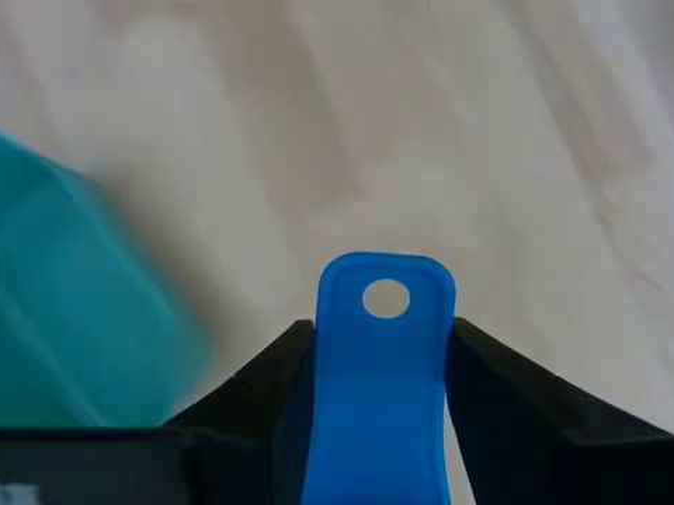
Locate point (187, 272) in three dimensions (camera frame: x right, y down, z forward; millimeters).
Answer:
(-77, 11, 234)

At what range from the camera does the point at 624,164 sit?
211mm

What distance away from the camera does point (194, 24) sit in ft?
0.77

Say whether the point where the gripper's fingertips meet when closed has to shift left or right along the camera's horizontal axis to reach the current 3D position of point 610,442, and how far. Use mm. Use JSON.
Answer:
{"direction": "right", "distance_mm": 21}

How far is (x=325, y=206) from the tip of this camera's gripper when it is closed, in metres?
0.12

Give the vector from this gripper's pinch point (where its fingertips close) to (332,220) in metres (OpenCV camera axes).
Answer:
(-0.012, -0.036, 0.117)

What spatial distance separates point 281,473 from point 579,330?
0.19 m

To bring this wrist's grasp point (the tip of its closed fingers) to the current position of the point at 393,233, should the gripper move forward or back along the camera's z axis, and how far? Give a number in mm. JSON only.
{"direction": "forward", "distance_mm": 113}

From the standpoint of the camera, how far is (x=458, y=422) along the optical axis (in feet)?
0.30

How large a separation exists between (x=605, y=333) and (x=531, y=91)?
11.9 cm

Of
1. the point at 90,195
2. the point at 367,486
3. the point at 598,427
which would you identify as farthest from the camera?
the point at 90,195

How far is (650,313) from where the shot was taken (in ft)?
0.69

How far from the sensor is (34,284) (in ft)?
0.79

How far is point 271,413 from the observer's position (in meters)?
0.06

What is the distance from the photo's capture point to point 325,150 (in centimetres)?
22.6

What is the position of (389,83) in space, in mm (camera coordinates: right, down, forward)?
(26, -82, 222)

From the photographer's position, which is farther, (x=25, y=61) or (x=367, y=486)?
(x=25, y=61)

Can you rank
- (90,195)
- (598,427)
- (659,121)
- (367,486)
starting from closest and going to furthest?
(598,427) < (367,486) < (659,121) < (90,195)

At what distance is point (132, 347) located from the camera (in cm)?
23.6

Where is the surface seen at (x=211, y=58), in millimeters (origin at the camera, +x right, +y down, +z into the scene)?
(-64, -100, 232)

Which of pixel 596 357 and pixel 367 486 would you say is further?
pixel 596 357

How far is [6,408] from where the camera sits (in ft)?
0.69

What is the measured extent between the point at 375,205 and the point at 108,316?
15.1 centimetres

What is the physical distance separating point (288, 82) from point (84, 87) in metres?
0.11

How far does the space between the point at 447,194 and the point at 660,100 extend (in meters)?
0.11

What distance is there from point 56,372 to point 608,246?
0.938ft

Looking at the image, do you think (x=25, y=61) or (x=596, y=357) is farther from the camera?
(x=25, y=61)
